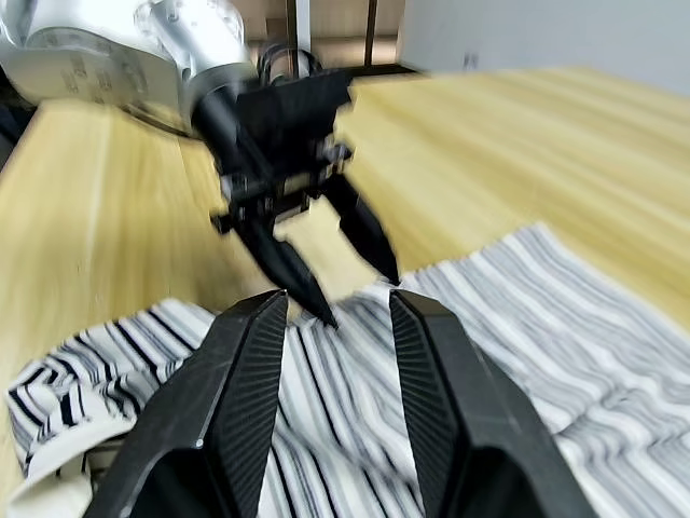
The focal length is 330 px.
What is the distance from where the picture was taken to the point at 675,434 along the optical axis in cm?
16.9

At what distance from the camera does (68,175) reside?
1.151ft

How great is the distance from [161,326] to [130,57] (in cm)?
15.5

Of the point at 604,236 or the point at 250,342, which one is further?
the point at 604,236

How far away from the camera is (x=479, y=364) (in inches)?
2.43

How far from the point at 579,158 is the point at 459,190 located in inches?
7.73

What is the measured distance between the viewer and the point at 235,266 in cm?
26.1

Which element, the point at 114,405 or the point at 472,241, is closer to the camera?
the point at 114,405

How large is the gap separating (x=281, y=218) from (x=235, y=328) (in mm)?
138

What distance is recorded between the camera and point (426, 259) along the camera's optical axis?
266 millimetres

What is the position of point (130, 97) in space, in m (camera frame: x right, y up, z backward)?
(-0.135, 0.113, -0.206)

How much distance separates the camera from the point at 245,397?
0.211 ft

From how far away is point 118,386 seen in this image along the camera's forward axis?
17.2 cm

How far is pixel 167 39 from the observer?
0.608 feet

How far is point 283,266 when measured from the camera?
0.167 metres

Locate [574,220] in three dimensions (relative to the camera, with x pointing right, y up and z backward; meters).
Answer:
(0.221, 0.054, -0.315)

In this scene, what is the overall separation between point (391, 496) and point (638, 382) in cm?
16.3

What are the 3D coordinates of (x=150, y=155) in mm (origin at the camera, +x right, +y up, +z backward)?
(-229, 143, -387)

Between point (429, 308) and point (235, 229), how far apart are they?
0.439 feet

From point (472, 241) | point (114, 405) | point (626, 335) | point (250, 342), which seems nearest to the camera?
point (250, 342)

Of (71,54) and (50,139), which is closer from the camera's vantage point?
(71,54)

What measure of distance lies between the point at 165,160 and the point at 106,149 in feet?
0.272

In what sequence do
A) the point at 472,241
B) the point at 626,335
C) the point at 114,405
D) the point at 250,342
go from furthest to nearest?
the point at 472,241
the point at 626,335
the point at 114,405
the point at 250,342
